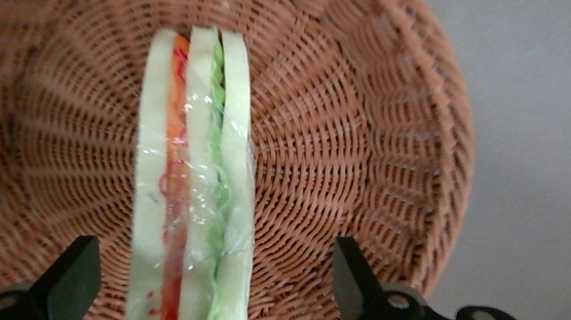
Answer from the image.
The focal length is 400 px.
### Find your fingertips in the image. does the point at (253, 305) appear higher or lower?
In the image, the point at (253, 305) appears lower than the fingertips.

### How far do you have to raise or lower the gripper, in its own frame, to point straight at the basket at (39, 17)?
The gripper should go 9.6 cm up.

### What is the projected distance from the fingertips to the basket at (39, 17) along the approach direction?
Around 7.1 cm to go.

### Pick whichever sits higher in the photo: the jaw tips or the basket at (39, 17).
The basket at (39, 17) is higher in the photo.

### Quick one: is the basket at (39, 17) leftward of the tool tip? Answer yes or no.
Yes.

